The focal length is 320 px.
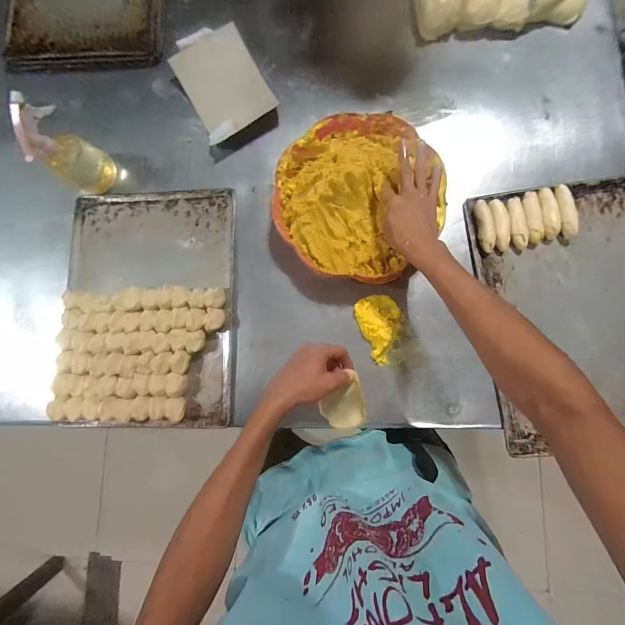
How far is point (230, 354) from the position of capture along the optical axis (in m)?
0.597

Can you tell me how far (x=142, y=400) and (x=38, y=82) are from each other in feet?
2.149

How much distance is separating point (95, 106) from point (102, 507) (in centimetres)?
150.6

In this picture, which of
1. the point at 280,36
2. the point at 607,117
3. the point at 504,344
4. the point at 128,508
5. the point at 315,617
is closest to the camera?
the point at 315,617

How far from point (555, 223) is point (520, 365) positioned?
361 millimetres

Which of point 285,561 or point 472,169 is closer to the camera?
point 285,561

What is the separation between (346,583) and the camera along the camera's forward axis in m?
0.289

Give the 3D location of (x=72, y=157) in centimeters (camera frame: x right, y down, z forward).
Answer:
(-43.3, -28.0, 58.4)

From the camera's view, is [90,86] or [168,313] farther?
[90,86]

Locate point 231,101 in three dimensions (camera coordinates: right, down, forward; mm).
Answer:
(-160, -419, 644)

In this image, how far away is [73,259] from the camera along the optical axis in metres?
0.634

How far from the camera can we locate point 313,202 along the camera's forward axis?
56.2cm

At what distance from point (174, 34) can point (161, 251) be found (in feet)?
1.522

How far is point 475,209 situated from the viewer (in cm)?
58.7

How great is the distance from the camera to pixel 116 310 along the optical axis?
1.983 feet

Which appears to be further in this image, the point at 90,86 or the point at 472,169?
the point at 90,86

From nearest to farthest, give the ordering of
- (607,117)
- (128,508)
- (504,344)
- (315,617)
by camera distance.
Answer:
(315,617), (504,344), (607,117), (128,508)

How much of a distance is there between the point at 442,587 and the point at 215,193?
2.175ft

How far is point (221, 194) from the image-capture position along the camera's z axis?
2.101 feet

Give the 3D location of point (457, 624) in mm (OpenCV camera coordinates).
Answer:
(99, 212, 220)

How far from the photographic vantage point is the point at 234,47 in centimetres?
65.1

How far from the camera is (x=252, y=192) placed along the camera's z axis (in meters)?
0.624

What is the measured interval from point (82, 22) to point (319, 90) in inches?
20.94
